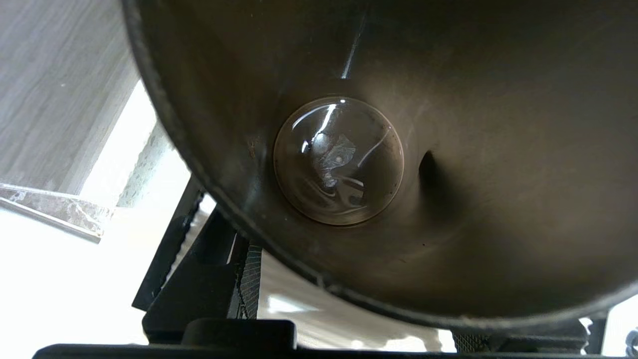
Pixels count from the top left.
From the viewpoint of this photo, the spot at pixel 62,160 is 14.2 cm away.
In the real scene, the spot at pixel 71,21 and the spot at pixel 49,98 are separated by 3.0 cm, point to point.
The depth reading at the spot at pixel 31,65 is 11.3 cm.
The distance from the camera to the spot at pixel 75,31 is 12.6 cm.
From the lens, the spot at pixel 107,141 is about 16.6 cm away.
